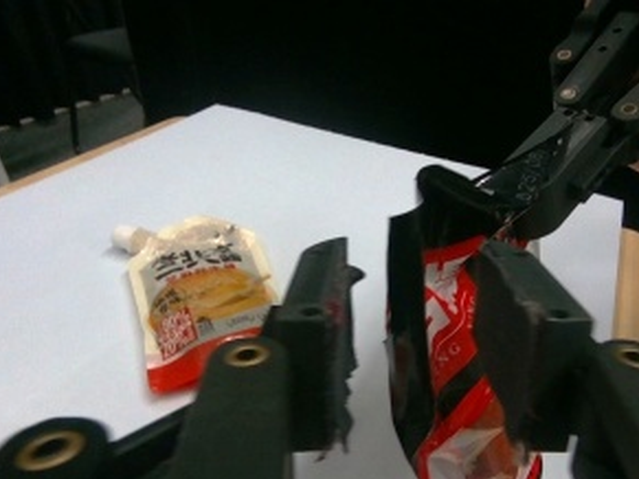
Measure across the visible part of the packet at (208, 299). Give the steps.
Real size ≈ 8.6 cm
Edge pixels: (140, 311), (274, 288)
Size in pixels = sqrt((274 - 140)^2 + (311 - 288)^2) = 136 px
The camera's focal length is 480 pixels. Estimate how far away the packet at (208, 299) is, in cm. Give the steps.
Depth = focal length * real size / size in pixels = 480 * 8.6 / 136 = 30.4 cm
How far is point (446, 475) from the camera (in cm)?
12.9
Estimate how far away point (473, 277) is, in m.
0.122
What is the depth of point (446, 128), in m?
1.177
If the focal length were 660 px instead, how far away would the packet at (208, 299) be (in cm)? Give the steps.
Depth = focal length * real size / size in pixels = 660 * 8.6 / 136 = 41.7 cm
